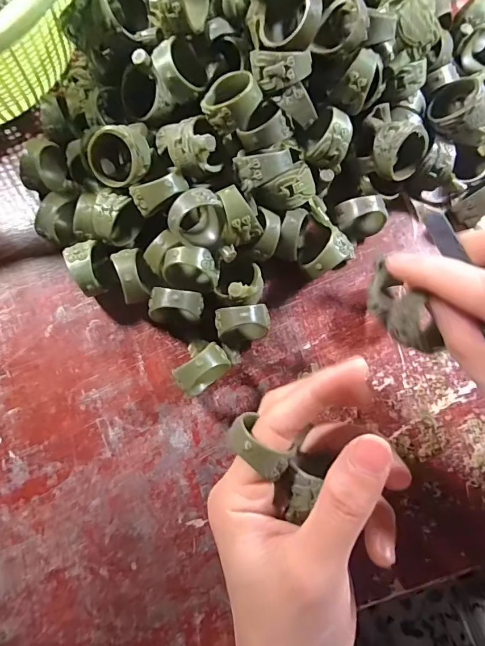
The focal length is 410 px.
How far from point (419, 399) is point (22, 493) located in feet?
0.693

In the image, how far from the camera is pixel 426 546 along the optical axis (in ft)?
0.678

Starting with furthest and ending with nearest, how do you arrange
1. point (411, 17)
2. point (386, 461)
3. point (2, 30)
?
point (411, 17) > point (2, 30) > point (386, 461)

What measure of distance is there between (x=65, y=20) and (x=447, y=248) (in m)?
0.205

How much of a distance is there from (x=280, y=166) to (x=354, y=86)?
5.3cm

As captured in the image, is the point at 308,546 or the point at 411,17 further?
the point at 411,17

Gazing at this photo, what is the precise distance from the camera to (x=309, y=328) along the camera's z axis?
0.229 meters

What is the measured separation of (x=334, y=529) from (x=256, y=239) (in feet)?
0.434

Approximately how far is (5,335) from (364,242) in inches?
8.16

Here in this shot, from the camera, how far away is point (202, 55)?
20.9 centimetres

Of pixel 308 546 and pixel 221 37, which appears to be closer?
pixel 308 546

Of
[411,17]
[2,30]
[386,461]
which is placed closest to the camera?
[386,461]

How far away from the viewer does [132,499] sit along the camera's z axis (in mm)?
209

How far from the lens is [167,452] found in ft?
0.702

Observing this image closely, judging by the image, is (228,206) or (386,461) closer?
(386,461)

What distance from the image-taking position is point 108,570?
202mm

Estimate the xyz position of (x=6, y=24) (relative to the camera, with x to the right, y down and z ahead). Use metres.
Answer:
(-0.103, -0.130, 0.180)

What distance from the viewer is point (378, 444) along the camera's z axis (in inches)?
5.61

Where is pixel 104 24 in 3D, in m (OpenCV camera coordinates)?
(-0.065, -0.141, 0.196)

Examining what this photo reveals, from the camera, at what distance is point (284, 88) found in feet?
0.647

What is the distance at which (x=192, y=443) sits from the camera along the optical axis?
21.5cm

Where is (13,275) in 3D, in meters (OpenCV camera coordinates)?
(-0.129, -0.027, 0.232)

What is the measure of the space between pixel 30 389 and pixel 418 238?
233 millimetres
